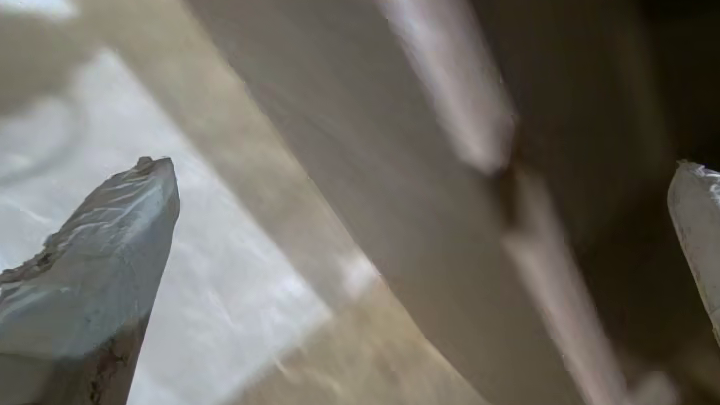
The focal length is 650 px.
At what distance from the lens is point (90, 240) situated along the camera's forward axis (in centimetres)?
9.6

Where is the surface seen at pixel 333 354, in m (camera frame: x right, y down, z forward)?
(-0.029, 0.168, 0.712)

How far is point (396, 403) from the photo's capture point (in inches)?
25.12

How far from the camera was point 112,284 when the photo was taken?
3.52 inches

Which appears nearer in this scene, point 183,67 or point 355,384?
point 183,67

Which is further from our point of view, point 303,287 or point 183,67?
point 303,287

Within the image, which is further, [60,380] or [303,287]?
[303,287]

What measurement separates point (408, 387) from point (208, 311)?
0.22m

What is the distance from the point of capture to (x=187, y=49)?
55.7 cm

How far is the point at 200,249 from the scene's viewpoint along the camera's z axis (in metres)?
0.63

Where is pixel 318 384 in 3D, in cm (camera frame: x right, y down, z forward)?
(-4.5, 19.7, 69.7)

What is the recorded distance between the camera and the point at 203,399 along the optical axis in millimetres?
711

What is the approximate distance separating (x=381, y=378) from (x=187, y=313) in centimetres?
20.9

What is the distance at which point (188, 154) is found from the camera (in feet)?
1.95

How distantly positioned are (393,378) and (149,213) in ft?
1.91

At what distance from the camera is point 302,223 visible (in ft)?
2.21

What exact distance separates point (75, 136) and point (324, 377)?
0.35 m

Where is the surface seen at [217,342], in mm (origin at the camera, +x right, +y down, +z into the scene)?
(-151, 148, 685)

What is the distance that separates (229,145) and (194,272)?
134 millimetres

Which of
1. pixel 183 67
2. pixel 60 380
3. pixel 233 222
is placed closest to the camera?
pixel 60 380

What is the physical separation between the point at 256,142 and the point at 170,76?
10.1 cm

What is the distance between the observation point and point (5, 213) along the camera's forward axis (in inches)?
21.41

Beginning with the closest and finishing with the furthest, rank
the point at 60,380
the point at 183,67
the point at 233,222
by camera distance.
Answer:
the point at 60,380 → the point at 183,67 → the point at 233,222
